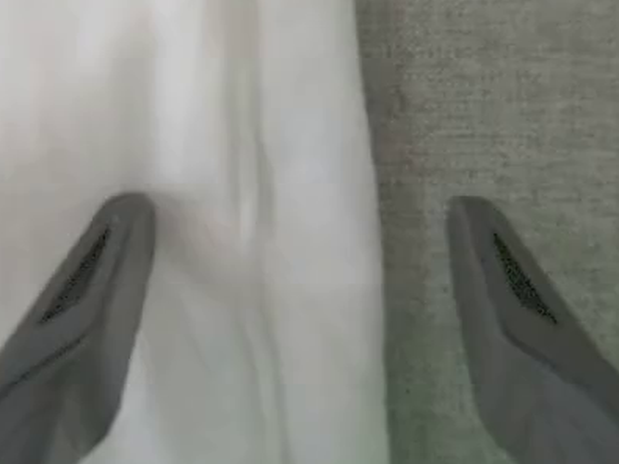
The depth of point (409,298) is 11.3 cm.
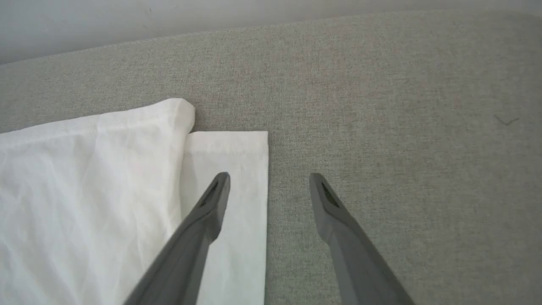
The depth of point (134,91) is 18.5 cm.
